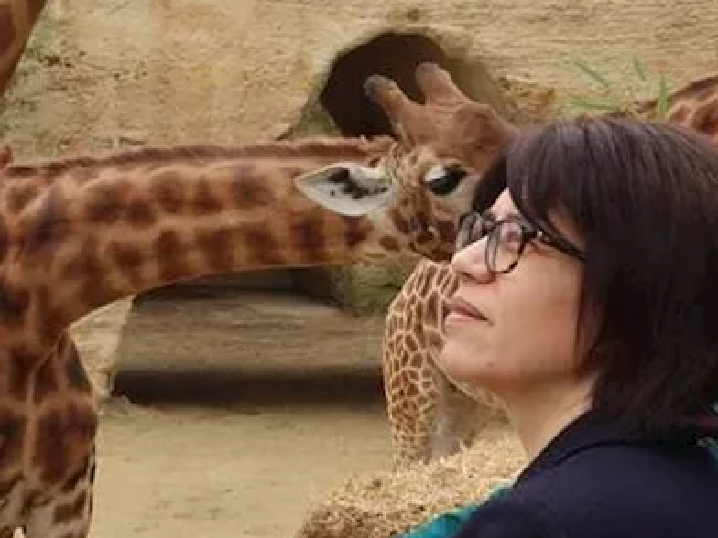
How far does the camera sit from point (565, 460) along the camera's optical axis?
1.43 metres

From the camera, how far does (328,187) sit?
430 cm

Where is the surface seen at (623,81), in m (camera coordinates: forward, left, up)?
(10.54, -1.68, 1.23)

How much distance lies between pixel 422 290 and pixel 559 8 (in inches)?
157

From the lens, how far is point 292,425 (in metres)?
10.7

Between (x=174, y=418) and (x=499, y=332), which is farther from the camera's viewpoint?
(x=174, y=418)

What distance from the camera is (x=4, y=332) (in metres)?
4.27

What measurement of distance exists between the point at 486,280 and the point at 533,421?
0.14m

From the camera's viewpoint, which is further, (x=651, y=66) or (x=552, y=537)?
(x=651, y=66)

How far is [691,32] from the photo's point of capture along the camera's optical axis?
1065 cm

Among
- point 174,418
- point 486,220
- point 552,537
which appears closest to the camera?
point 552,537

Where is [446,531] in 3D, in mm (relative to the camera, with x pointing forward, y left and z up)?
(2108, -106, -339)

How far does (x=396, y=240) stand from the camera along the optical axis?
434cm

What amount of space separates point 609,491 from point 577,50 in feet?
31.0

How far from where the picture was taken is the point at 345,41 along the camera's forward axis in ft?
33.7

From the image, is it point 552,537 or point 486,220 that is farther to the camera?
point 486,220

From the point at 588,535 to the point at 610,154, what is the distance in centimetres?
35

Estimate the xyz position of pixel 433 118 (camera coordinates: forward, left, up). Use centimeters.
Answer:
(429, -19, 41)

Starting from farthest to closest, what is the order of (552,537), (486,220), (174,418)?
1. (174,418)
2. (486,220)
3. (552,537)

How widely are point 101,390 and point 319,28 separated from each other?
2790mm

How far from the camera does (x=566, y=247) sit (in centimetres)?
148

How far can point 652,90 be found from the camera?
10.4 metres

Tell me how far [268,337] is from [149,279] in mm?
8890
